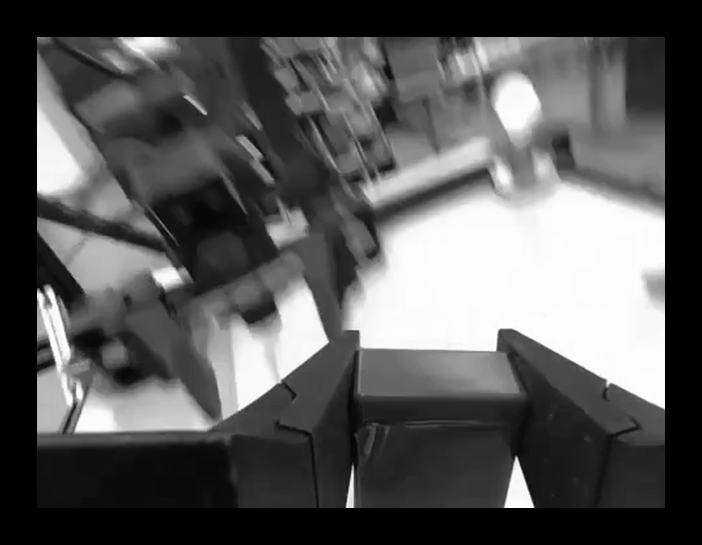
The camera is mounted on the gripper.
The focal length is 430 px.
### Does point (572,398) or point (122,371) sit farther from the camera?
Point (122,371).

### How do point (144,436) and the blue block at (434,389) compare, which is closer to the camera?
Point (144,436).

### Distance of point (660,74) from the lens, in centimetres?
248.1 cm.

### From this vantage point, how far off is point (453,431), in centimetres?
8.4 cm.

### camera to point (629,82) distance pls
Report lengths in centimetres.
269.7 cm.

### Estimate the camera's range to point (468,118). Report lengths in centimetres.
372.1 cm.

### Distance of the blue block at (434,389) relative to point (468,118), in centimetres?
403.5 cm.

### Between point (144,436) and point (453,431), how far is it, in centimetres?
6.3 cm.

